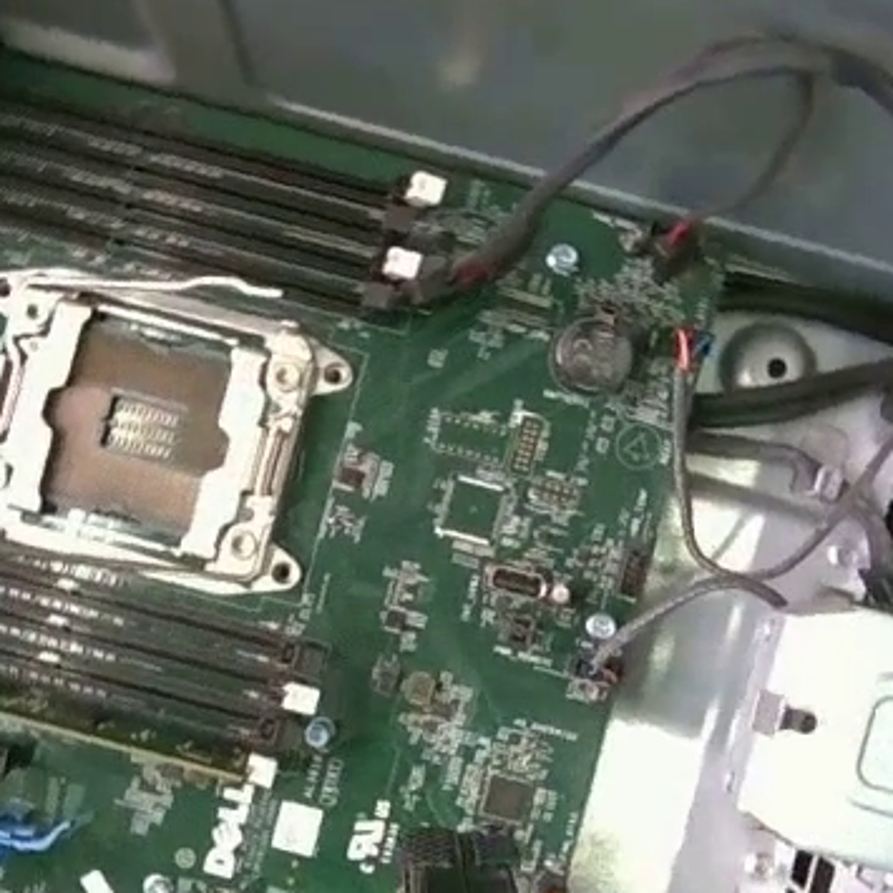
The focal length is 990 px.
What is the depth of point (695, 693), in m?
0.283
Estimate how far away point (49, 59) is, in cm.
27.1
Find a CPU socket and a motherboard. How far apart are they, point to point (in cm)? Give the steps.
CPU socket: at (147, 403), depth ≈ 26.9 cm
Motherboard: at (96, 567), depth ≈ 27.0 cm
Offset across the image ≈ 4.7 cm
Depth offset = 27.0 − 26.9 = 0.1 cm
Distance = √(offset across the image² + depth offset²) = √(4.7² + 0.1²) = 4.7 cm
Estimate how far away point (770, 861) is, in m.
0.284
